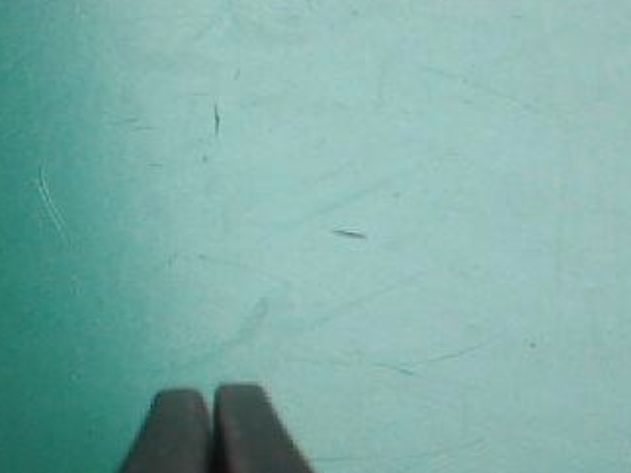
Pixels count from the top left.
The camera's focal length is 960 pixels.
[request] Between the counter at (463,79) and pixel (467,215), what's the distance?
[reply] around 1.6 in
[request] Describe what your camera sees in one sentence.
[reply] A pale teal-green surface with scratches and dark scuff marks fills the view, with two dark gripper fingertips at the bottom edge.
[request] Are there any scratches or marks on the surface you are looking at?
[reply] Yes, the surface has several scratches and dark marks.
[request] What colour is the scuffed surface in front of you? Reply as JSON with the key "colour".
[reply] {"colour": "teal-green"}
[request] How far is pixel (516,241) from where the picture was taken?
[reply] around 11.0 in
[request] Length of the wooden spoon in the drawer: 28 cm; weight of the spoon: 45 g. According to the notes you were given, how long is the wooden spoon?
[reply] 28 cm long
